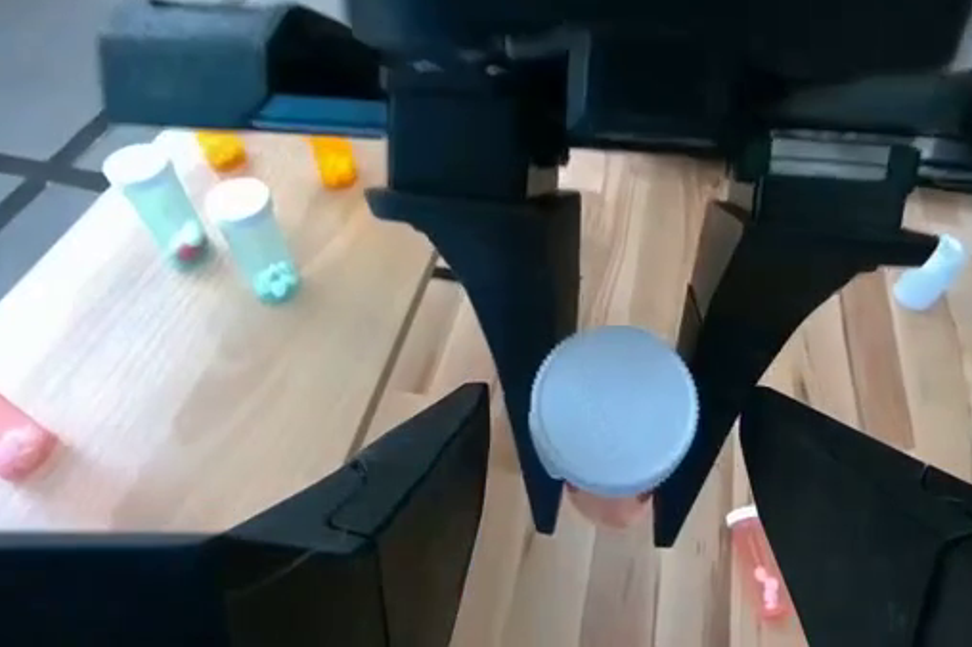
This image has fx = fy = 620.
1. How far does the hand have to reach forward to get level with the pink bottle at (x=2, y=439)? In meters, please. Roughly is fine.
0.11 m
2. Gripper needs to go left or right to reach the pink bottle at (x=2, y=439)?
left
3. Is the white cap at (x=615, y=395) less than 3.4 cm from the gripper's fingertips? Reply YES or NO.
YES
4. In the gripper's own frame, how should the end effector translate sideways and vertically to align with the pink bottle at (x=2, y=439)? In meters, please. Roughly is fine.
left: 0.23 m and down: 0.08 m
